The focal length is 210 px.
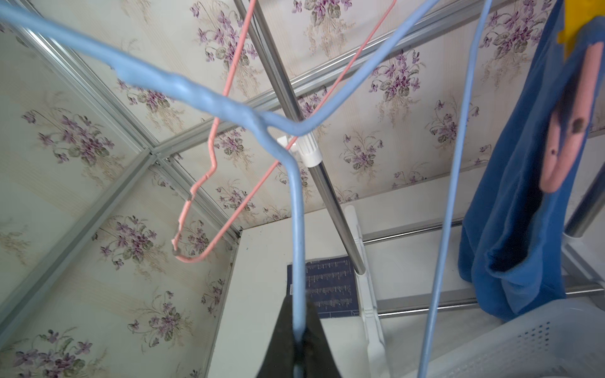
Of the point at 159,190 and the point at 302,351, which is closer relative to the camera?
the point at 302,351

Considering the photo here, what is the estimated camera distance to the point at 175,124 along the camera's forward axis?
0.567 m

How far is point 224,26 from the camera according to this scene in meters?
0.438

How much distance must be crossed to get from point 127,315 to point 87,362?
0.279ft

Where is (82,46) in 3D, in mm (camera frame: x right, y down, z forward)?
(-62, -37, 60)

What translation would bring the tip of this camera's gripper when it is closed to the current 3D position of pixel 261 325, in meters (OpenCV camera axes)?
(-0.095, 0.279, 0.441)

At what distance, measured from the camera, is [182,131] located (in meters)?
0.578

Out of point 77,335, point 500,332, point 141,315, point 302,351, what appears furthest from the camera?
point 141,315

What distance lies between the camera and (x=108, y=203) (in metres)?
0.447

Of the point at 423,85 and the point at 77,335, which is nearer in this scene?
the point at 77,335

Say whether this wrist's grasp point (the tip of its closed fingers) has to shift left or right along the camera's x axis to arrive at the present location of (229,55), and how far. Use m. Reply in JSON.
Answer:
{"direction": "left", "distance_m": 0.153}

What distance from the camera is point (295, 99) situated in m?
0.233

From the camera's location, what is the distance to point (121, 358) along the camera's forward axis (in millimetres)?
429

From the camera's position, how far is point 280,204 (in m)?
0.753

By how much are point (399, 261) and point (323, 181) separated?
1.096ft

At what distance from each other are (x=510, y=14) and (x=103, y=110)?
2.925ft

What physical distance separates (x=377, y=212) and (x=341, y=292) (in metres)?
0.241

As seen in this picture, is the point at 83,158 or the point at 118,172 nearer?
the point at 83,158

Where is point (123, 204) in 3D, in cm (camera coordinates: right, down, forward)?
(-41.7, 4.0, 50.4)

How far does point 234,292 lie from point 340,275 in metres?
0.328

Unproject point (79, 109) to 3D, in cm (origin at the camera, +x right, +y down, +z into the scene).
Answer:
(-48.3, -15.8, 46.5)

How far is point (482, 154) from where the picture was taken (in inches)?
23.71

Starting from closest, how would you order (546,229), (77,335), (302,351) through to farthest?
(302,351) < (546,229) < (77,335)

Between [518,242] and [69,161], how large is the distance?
0.718m

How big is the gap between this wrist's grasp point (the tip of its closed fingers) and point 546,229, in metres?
0.198

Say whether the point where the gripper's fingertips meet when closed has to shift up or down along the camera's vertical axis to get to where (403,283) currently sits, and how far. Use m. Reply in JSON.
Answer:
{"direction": "down", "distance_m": 0.151}

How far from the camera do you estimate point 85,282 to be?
0.407m
